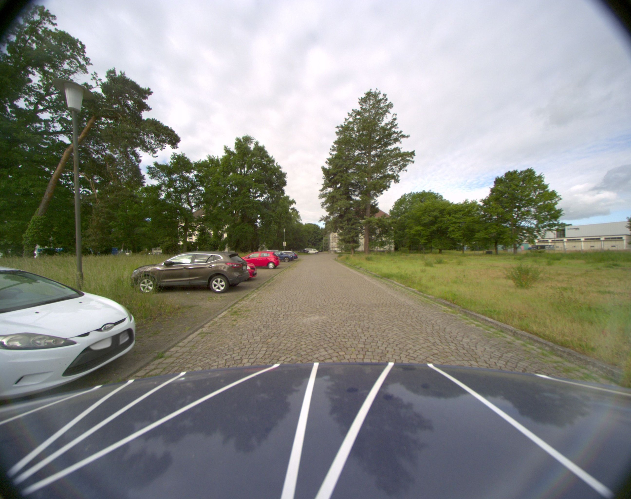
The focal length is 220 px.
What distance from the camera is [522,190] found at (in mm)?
27060

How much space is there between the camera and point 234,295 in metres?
8.74

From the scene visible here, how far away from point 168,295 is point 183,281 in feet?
4.02

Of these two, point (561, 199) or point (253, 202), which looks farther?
point (253, 202)

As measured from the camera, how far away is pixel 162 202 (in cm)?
3522

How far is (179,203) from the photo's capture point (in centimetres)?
3181

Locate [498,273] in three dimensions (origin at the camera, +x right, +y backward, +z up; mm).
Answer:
(10768, -13129, -1286)

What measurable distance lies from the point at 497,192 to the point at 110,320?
38478mm

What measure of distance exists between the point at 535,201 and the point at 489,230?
5.49m

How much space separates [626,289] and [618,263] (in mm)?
14389

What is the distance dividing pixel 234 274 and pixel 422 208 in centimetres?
4593

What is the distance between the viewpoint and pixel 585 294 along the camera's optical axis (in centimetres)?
746

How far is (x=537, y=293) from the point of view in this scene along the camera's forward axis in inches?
295

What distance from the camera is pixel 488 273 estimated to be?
1263 centimetres

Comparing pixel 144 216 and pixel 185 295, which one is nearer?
pixel 185 295

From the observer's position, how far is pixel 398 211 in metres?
62.6

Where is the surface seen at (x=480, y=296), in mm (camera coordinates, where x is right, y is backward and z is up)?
(5341, -7214, -1440)

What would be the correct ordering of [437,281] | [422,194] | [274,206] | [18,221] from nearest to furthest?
[437,281], [18,221], [274,206], [422,194]

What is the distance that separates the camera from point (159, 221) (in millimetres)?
37885

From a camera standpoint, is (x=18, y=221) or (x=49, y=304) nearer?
(x=49, y=304)

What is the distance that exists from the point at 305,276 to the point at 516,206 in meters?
33.4

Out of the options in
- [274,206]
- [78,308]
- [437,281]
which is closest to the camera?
[78,308]

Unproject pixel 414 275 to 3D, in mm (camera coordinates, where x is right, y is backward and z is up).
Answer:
(5461, -12366, -1298)
